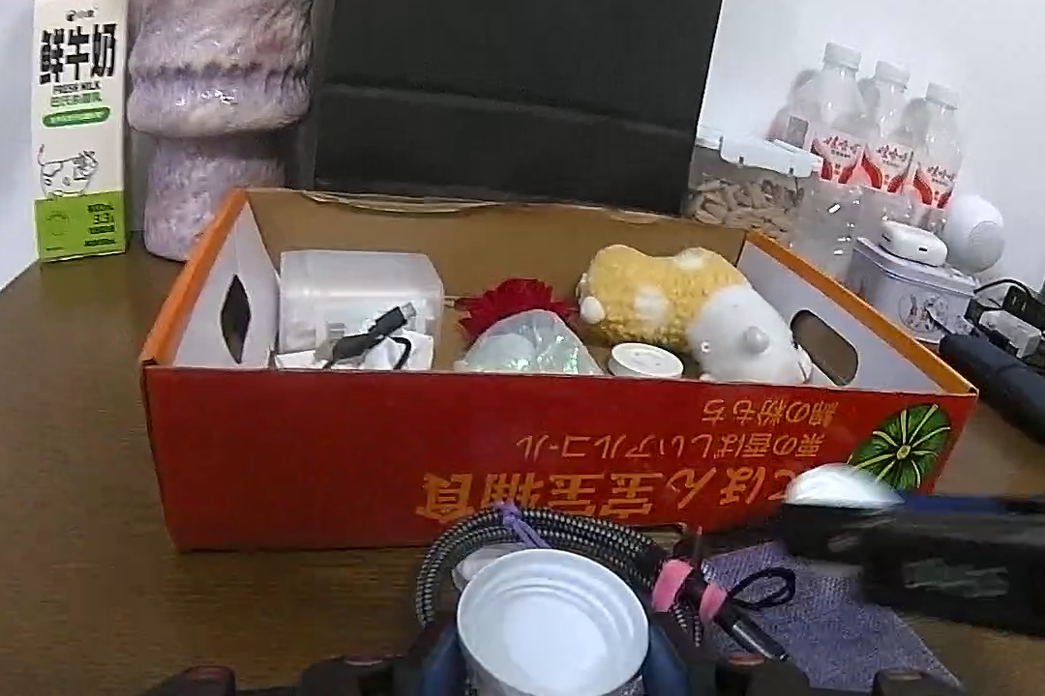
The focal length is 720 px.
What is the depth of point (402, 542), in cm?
24.3
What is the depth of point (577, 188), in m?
0.471
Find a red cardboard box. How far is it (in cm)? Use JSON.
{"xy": [264, 460], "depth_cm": 20.9}
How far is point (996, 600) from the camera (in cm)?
12.8
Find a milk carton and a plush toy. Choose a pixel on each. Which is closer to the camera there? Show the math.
Milk carton: at (81, 42), depth ≈ 35.2 cm
Plush toy: at (689, 303), depth ≈ 39.7 cm
Depths: 35.2 < 39.7
Answer: milk carton
